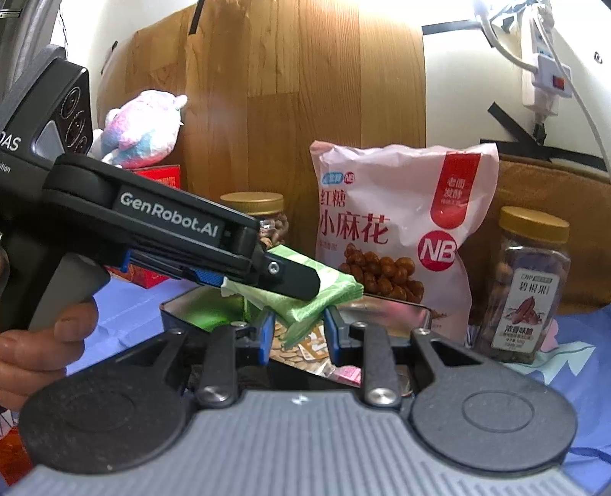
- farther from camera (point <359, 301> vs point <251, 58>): point <251, 58>
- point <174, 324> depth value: 0.209 m
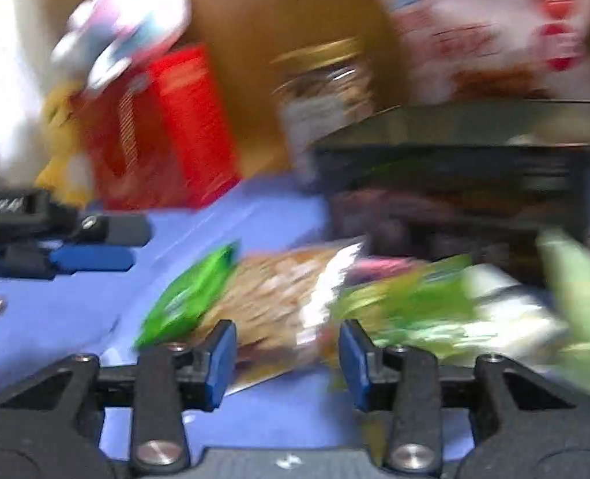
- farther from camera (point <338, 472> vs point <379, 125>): point <379, 125>
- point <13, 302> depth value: 0.419 m
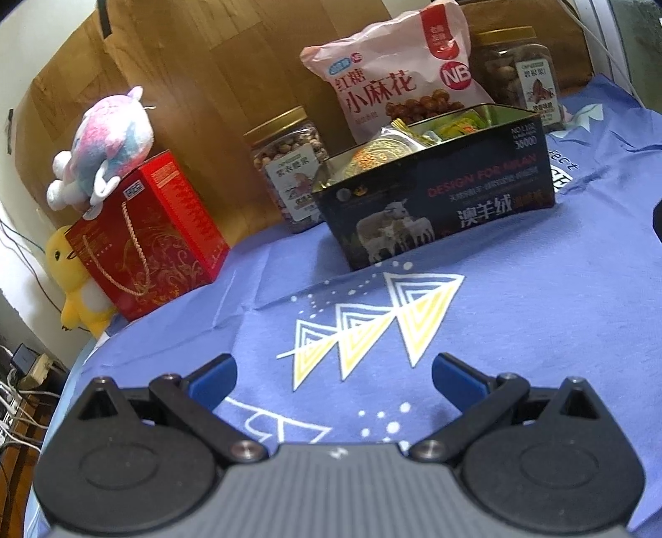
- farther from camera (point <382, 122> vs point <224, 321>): point <382, 122>
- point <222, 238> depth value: 0.499 m
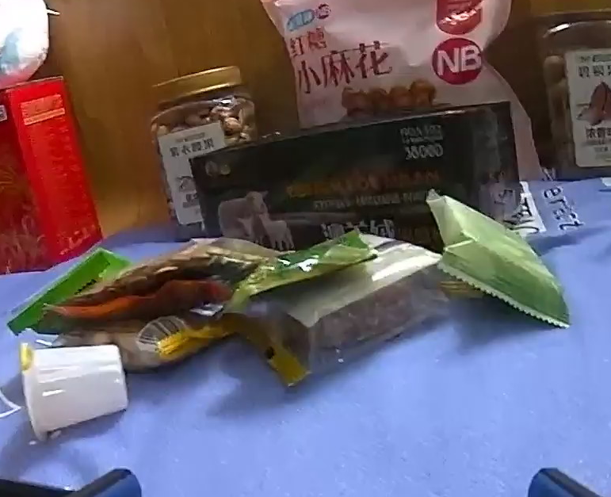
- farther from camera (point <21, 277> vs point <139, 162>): point <139, 162>
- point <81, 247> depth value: 0.629 m
